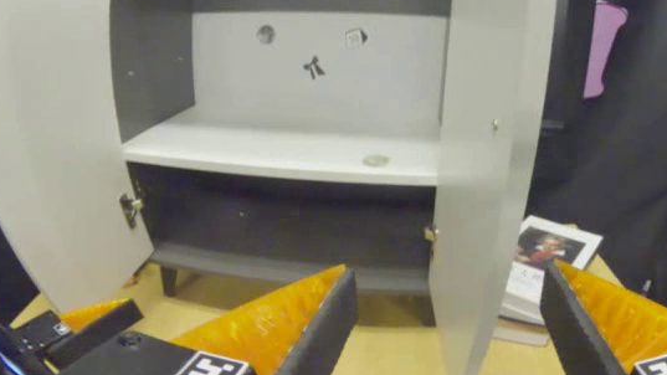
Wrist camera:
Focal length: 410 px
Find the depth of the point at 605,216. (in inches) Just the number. 39.5
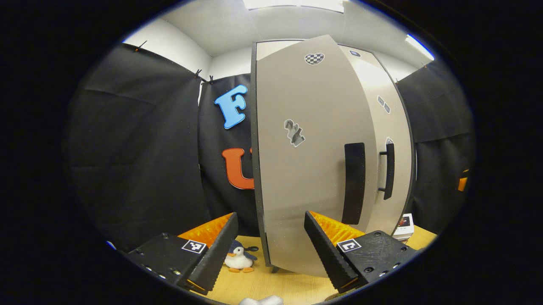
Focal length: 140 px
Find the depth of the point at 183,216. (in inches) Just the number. 25.0
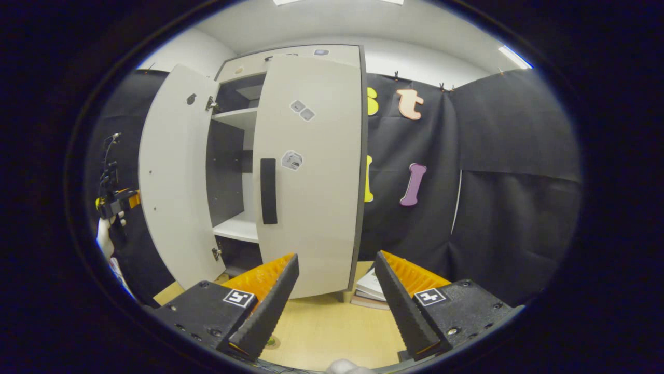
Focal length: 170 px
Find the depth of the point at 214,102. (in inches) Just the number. 14.9
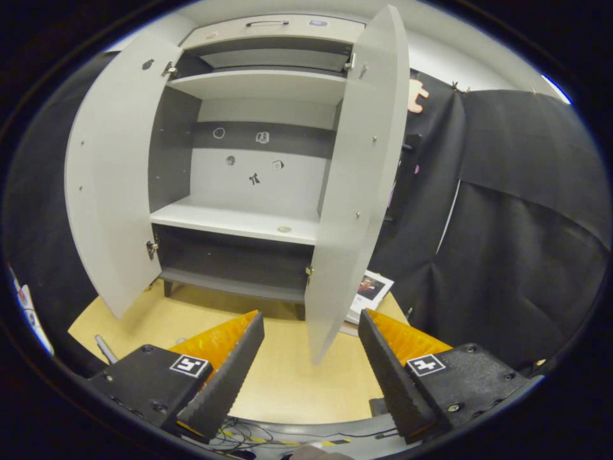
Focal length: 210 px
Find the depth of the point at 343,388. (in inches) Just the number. 15.4
